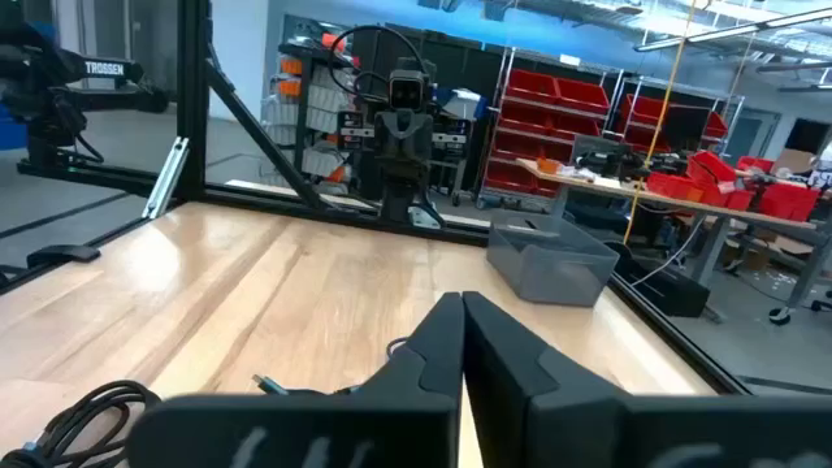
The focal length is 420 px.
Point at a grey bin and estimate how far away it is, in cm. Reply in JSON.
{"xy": [550, 259], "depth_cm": 55.1}
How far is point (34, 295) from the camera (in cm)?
38.8
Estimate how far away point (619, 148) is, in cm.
271.6
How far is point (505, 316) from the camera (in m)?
0.089
